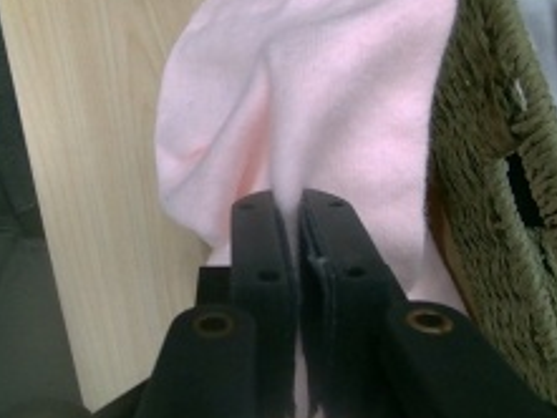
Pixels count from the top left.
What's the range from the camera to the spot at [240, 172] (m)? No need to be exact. about 0.14 m
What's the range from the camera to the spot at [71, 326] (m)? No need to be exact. about 0.27 m
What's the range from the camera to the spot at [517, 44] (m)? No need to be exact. about 0.15 m
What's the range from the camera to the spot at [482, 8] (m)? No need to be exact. about 0.16 m
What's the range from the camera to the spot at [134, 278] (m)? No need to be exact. about 0.27 m
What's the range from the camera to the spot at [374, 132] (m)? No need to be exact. about 0.13 m
